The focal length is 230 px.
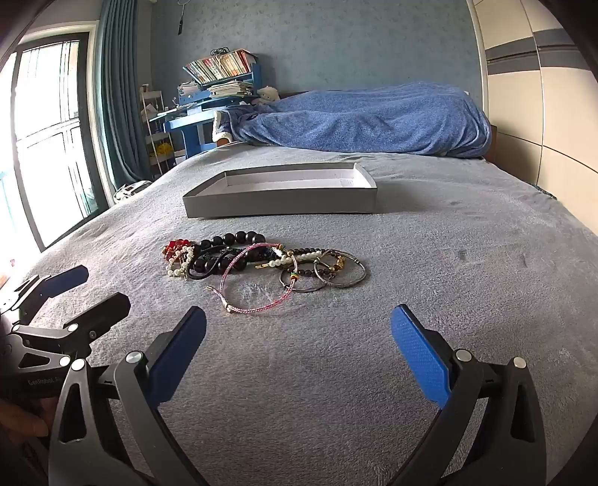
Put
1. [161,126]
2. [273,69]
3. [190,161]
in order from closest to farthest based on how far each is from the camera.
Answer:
1. [190,161]
2. [273,69]
3. [161,126]

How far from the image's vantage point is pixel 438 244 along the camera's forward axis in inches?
9.07

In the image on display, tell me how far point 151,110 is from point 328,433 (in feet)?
8.390

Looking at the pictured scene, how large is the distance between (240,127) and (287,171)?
0.791m

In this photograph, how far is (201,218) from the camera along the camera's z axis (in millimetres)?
352

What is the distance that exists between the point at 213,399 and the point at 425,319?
15.2cm

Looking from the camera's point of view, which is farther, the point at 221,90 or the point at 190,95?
the point at 190,95

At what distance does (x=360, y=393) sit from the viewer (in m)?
0.105

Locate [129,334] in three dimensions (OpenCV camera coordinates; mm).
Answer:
(-138, 74, 143)

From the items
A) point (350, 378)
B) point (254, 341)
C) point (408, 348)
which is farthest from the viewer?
point (254, 341)

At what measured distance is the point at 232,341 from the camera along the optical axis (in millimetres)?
145

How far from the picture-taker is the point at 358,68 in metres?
1.365

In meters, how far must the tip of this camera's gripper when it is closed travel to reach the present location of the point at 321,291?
0.062

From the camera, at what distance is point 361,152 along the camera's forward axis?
0.933 meters

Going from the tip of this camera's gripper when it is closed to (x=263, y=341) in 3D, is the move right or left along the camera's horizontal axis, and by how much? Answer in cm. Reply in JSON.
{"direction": "left", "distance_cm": 2.3}

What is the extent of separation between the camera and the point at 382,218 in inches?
11.70

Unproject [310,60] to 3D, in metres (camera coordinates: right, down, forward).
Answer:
(0.109, -1.487, 1.402)

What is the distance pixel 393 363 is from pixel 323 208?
234mm

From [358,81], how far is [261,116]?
977 millimetres

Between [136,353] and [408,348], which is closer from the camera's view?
[136,353]

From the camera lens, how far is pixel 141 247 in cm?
28.3

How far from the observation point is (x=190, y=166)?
28.37 inches

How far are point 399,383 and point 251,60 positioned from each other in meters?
2.082

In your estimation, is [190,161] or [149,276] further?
[190,161]

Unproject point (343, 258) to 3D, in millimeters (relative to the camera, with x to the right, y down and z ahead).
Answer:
(46, 12, 221)

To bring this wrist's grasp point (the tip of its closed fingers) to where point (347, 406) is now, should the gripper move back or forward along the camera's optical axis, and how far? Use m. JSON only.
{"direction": "back", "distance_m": 0.030}

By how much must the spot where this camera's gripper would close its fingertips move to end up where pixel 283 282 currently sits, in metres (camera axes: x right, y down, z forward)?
(-0.012, -0.004, 0.072)
